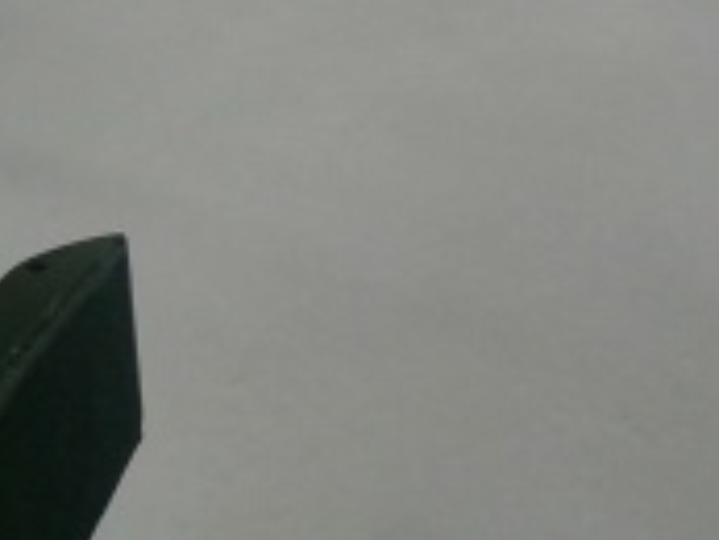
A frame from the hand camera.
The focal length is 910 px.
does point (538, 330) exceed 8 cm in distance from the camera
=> yes
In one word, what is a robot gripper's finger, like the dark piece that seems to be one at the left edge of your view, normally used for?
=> Grasping
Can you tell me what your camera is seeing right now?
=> I see a mostly empty, plain grey surface, with a dark, angular piece that is probably part of my gripper poking in at the lower left.
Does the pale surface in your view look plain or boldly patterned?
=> Plain, with faint smudges
